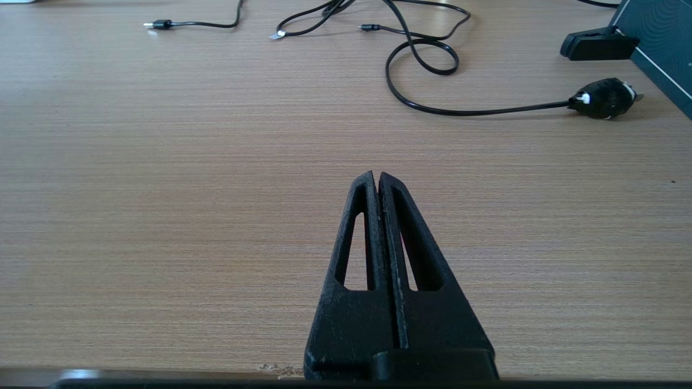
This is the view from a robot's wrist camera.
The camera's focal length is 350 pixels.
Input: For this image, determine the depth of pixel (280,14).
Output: 45.3 cm
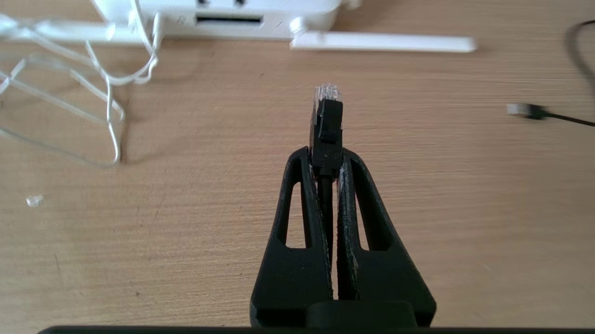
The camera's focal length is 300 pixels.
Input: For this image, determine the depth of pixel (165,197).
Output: 21.7 cm
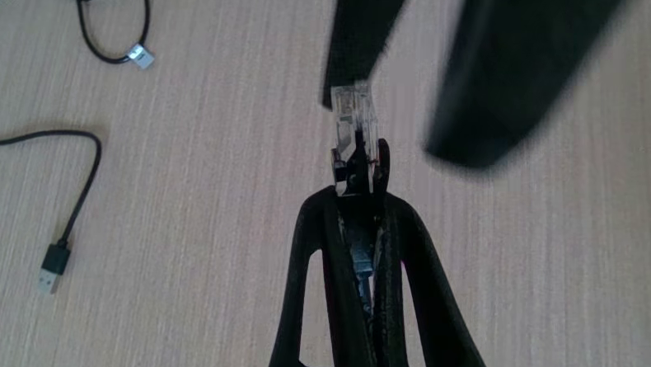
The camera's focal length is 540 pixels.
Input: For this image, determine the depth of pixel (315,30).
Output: 36.2 cm
